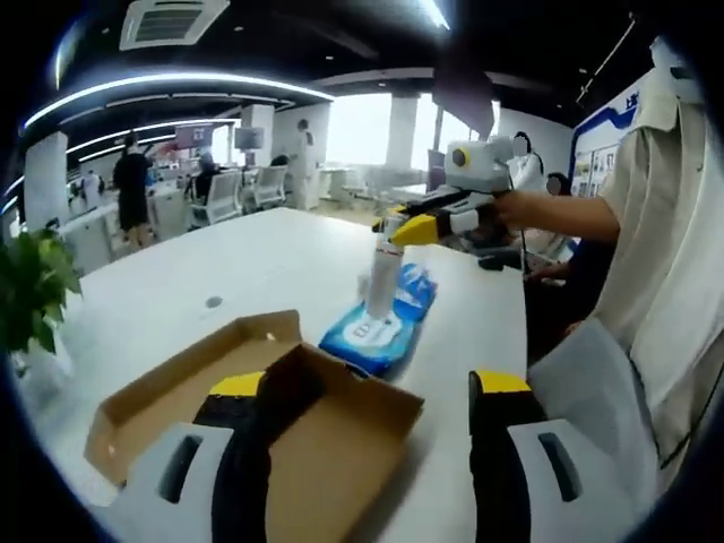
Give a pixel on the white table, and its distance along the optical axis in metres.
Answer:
[261,266], 0.594 metres

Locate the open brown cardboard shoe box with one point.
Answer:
(179,385)

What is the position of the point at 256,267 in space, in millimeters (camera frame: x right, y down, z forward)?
(-305, -5, 586)

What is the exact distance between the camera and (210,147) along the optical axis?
239.7cm

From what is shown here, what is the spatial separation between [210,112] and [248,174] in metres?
3.697

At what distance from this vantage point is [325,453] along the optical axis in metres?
0.208

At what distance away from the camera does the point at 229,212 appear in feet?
7.409

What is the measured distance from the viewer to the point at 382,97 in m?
4.226

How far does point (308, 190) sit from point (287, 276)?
3.503 meters

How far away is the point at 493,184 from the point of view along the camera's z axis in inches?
9.37

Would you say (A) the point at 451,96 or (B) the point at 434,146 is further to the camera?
(B) the point at 434,146

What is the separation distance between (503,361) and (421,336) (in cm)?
16.3

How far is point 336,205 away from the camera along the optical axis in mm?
4697

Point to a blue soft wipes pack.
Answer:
(378, 326)

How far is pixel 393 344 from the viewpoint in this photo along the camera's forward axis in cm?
34.5

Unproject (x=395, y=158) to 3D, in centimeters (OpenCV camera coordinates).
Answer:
(51.2, -230.5, 459.5)

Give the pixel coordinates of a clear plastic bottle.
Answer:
(382, 277)

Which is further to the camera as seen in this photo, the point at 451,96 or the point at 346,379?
the point at 451,96

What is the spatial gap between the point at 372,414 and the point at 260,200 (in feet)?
10.515

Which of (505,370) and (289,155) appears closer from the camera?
(505,370)

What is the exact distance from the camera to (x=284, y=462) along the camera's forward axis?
188mm
